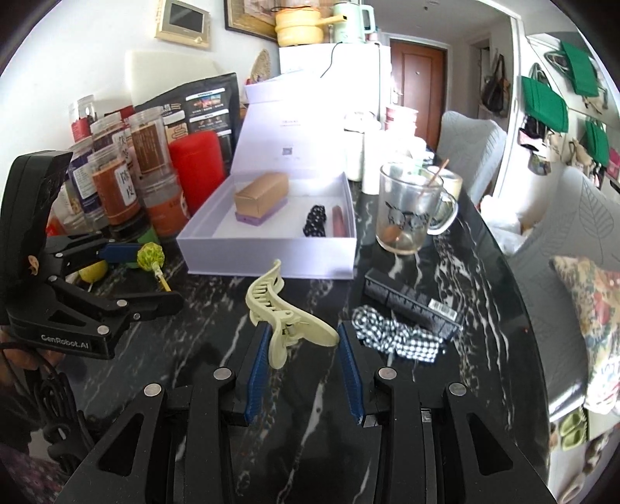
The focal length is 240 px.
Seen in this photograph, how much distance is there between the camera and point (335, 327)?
23.7 cm

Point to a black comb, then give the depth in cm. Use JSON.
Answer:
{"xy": [410, 304], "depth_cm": 22.5}

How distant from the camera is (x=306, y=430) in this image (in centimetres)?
15.9

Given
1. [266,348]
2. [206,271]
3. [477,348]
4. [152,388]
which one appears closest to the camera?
[152,388]

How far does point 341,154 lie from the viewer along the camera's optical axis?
16.34 inches

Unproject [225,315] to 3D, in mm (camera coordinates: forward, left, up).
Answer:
(252, 88, -57)

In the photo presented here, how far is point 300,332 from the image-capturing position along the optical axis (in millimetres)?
119

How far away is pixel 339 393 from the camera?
18.3 centimetres

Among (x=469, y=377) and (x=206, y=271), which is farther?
(x=206, y=271)

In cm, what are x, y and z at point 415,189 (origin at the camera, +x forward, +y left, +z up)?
(23.9, -12.4, 8.5)

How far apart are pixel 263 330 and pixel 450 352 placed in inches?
7.92

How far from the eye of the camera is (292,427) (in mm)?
161

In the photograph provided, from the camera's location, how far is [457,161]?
625 mm

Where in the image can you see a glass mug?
(410,209)

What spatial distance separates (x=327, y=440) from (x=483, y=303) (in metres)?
0.244

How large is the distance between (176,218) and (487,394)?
48.3 cm

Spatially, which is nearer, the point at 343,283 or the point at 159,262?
the point at 159,262

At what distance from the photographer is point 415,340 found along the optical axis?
192 millimetres

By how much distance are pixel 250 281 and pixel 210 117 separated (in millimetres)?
379

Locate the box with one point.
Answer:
(271, 254)
